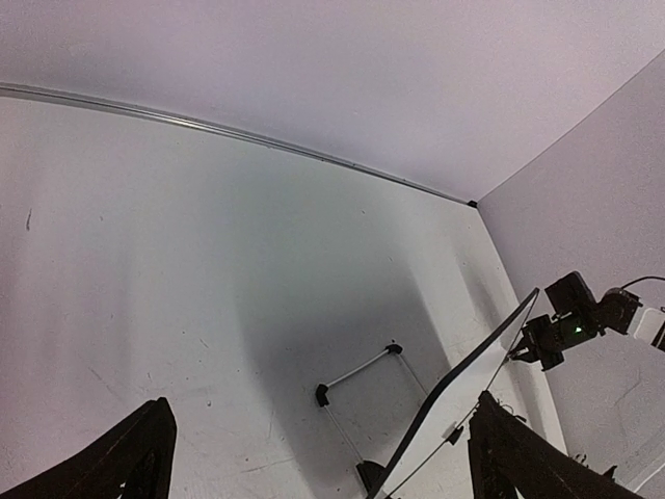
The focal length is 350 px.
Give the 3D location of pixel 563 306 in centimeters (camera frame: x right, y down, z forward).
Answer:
(41.0, 10.8, 50.4)

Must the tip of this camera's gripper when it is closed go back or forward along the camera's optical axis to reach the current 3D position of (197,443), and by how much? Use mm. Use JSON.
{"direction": "forward", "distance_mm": 179}

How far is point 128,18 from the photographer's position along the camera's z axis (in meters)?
0.338

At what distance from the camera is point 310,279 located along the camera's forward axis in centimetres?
45.4

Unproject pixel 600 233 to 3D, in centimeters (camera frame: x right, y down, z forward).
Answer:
(64.9, -2.3, 65.7)

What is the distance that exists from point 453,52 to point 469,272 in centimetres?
43.8

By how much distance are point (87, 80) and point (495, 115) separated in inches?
28.90

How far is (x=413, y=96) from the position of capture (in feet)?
1.862

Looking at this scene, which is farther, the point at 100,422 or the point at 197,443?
the point at 197,443

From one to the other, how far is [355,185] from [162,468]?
579 mm

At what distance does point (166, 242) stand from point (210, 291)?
0.073 meters

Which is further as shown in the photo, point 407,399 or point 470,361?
point 407,399

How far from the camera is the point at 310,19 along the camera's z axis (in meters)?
0.411

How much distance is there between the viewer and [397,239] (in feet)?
2.002

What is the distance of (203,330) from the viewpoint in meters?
0.338

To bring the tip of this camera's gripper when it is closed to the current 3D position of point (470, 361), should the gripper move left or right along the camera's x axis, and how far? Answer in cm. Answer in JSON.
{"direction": "right", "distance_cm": 10.5}

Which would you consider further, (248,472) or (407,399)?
(407,399)

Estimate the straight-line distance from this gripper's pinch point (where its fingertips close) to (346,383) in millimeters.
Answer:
328

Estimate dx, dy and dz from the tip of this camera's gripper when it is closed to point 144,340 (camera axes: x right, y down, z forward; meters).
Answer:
(-0.169, 0.040, 0.203)

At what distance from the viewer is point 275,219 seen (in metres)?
0.474

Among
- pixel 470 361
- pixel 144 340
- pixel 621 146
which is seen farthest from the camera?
pixel 621 146

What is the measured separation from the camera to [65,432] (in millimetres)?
211

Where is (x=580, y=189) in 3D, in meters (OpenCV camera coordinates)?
(0.630, -0.131, 0.706)

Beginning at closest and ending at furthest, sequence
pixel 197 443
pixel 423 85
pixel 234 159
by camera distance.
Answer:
1. pixel 197 443
2. pixel 234 159
3. pixel 423 85

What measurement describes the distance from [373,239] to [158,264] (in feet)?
1.124

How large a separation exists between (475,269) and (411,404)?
1.295 feet

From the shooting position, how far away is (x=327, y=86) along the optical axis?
0.520 metres
